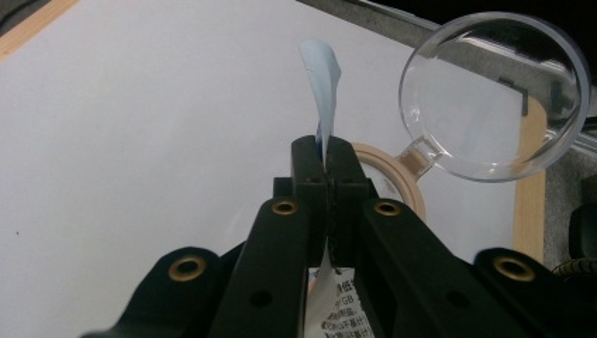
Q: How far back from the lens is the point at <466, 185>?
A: Roughly 29.9 cm
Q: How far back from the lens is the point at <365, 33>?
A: Roughly 37.2 cm
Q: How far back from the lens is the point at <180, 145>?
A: Roughly 27.4 cm
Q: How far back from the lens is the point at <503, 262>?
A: Roughly 6.3 cm
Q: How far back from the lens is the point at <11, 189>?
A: Roughly 23.9 cm
